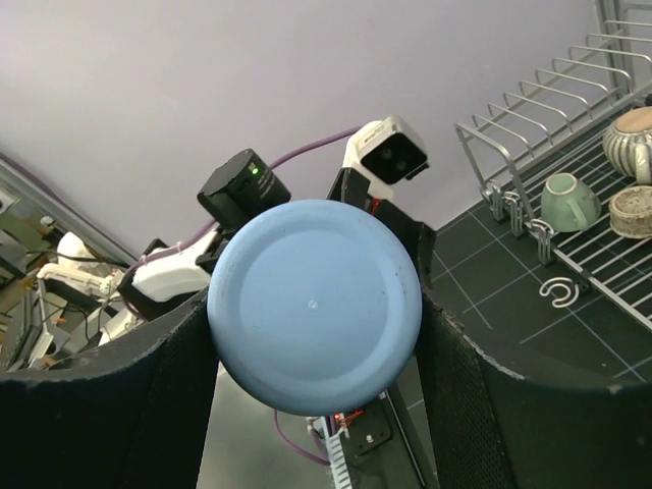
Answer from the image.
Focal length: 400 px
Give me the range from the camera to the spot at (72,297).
~130.0 centimeters
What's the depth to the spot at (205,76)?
~65.8 centimeters
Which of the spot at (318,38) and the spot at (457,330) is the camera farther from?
the spot at (318,38)
